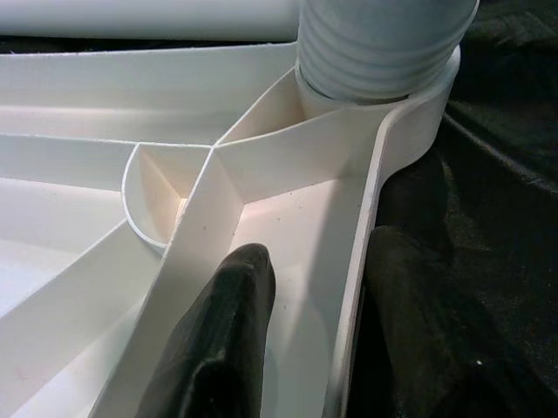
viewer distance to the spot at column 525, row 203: 5.1 inches
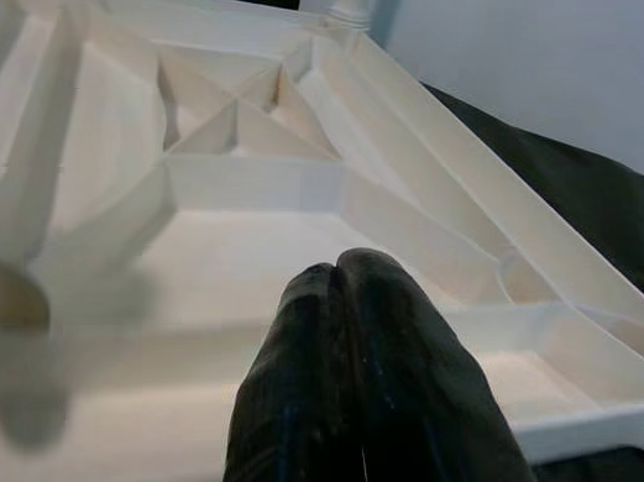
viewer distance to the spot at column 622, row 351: 7.8 inches
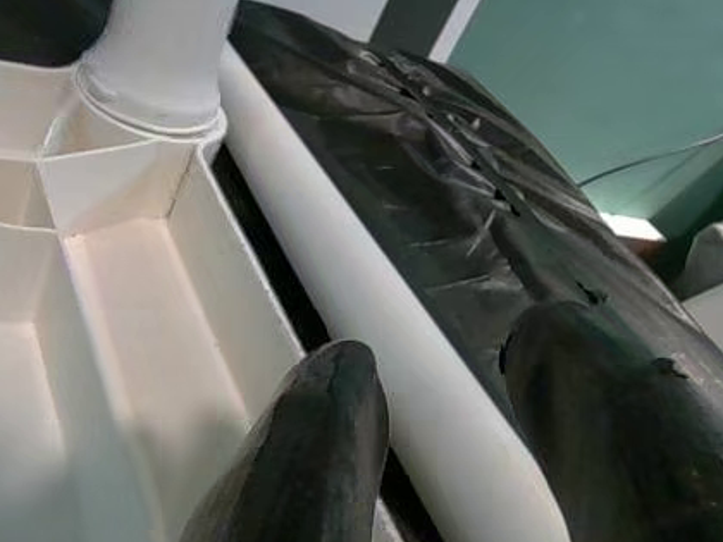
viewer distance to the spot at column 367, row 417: 3.3 inches
